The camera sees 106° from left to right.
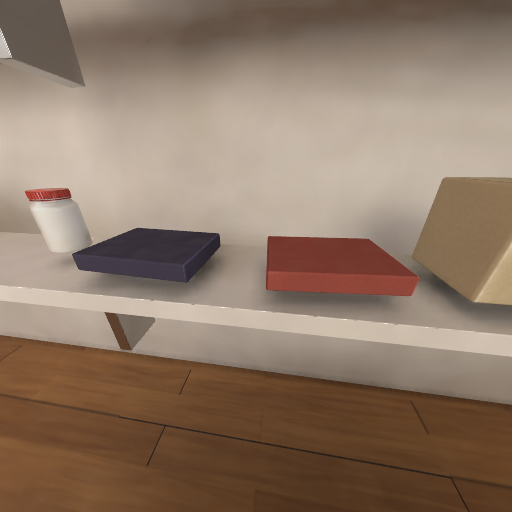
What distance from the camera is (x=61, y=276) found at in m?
0.392

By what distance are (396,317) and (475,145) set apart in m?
0.617

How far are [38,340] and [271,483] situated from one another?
162.4cm

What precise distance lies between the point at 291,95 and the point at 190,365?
4.344 feet

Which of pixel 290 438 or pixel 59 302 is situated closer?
pixel 59 302

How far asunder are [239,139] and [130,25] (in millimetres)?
401

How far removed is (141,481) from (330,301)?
101.1cm

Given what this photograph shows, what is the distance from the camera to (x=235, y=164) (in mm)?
639

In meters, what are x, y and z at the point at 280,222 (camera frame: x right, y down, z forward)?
(0.090, -0.123, 0.703)

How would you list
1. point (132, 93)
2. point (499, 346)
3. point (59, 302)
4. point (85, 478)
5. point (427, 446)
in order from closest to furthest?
1. point (499, 346)
2. point (59, 302)
3. point (132, 93)
4. point (85, 478)
5. point (427, 446)

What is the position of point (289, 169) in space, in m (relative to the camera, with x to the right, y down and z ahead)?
(0.109, -0.282, 0.624)

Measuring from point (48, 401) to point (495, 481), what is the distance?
6.334ft

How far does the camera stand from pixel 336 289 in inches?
11.37

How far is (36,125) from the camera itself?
67.3cm

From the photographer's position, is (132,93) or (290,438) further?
(290,438)

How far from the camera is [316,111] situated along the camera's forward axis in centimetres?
54.9

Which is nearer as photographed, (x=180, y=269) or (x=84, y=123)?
(x=180, y=269)

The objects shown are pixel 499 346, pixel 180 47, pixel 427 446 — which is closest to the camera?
pixel 499 346

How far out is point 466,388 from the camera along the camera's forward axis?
36.61 inches

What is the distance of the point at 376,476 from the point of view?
28.34 inches

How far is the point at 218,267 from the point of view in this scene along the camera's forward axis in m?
0.428

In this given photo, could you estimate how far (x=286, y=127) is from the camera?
1.889 feet

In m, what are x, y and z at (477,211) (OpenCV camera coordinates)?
(0.316, -0.064, 0.273)
